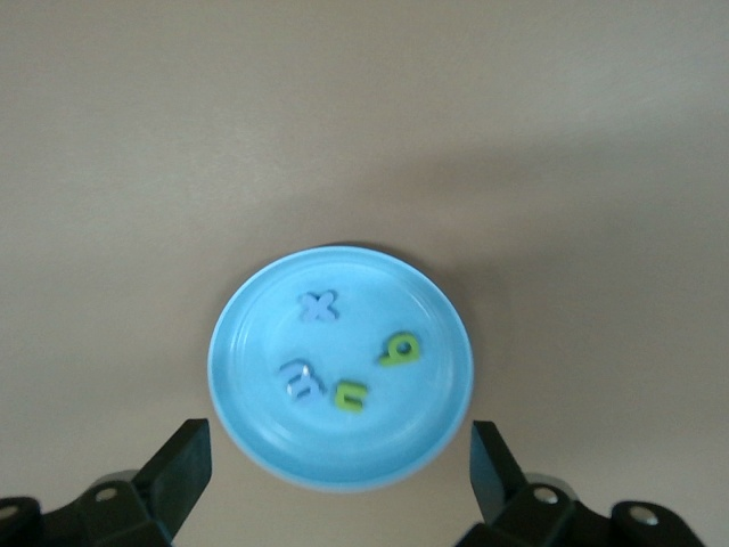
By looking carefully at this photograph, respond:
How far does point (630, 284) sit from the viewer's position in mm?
347

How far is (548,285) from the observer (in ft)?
1.137

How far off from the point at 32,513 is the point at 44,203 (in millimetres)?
306

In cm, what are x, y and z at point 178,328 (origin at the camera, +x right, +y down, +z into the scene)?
(-15.2, 4.0, 35.2)

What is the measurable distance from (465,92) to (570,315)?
0.624 feet

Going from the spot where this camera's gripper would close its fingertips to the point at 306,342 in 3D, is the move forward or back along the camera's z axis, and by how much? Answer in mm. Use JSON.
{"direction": "forward", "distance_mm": 187}

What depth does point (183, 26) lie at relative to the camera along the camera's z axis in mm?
302

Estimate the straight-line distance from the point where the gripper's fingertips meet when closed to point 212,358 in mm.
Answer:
196

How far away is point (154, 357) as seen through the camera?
0.358 metres

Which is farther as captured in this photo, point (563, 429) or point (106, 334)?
point (563, 429)

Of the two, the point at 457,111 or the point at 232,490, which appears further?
the point at 232,490

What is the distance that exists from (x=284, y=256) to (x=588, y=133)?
24.3 centimetres

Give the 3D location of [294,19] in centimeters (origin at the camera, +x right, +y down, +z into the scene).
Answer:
(-5.1, -17.8, 30.2)

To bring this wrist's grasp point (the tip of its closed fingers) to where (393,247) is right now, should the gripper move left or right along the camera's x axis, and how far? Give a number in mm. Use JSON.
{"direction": "right", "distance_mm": 30}

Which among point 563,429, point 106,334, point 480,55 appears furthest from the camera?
point 563,429

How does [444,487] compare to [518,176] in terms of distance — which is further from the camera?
[444,487]

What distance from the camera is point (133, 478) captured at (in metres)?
0.115

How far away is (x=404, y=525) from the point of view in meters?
0.398

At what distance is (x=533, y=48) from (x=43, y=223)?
0.383m

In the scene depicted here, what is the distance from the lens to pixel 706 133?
0.321 metres

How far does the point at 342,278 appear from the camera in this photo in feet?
1.106

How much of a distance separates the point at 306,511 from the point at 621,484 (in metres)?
0.281

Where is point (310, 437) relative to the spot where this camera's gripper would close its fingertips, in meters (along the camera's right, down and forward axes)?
(-0.038, 0.071, 0.205)

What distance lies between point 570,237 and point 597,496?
0.782 ft

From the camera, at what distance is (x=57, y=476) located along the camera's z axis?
0.383 metres

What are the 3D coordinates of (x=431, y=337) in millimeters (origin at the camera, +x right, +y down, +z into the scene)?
(49, 47, 347)

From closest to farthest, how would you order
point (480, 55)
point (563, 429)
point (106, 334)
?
1. point (480, 55)
2. point (106, 334)
3. point (563, 429)
